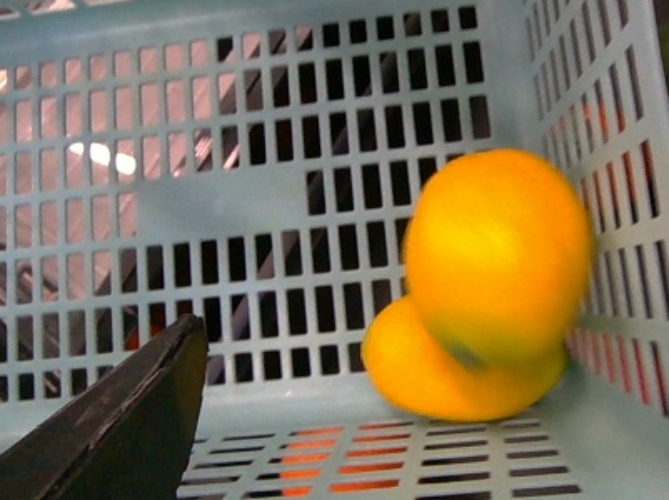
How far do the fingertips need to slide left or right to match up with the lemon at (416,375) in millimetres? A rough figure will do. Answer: left by 10
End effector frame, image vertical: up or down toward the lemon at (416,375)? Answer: down
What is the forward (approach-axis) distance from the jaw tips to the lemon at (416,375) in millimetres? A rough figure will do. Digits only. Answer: 124
